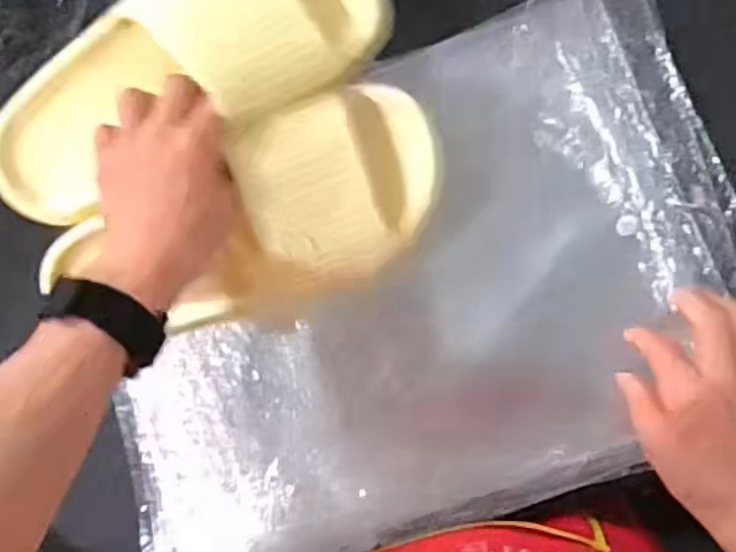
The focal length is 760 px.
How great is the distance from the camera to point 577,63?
1.686 ft

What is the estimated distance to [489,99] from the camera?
20.86 inches

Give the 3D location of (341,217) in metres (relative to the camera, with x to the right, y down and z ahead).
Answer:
(-0.016, -0.033, 0.446)

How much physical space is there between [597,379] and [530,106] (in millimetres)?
188

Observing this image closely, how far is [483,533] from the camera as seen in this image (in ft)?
1.465

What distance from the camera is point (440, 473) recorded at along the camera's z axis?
51.1cm

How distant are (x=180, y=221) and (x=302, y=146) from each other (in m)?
0.088

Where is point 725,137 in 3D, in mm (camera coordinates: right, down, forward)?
(372, -143, 811)

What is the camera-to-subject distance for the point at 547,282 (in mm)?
523

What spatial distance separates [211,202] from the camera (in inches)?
16.19

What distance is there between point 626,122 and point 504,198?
0.301ft

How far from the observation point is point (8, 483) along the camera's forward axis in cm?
30.8

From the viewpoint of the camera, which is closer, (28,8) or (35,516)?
(35,516)

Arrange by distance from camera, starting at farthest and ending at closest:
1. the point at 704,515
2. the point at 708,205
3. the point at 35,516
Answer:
1. the point at 708,205
2. the point at 704,515
3. the point at 35,516

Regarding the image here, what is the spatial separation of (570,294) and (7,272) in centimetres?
42.6

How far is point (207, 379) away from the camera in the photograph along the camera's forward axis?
53.1 centimetres

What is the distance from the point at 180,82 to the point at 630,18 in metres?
0.295

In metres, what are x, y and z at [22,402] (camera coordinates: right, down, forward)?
(-0.148, 0.054, 0.322)

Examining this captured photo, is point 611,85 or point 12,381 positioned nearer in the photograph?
point 12,381

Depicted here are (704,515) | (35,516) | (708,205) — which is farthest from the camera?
(708,205)

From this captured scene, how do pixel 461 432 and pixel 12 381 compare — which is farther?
pixel 461 432

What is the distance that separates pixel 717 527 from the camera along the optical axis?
15.95 inches

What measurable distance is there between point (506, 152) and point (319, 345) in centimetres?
18.4
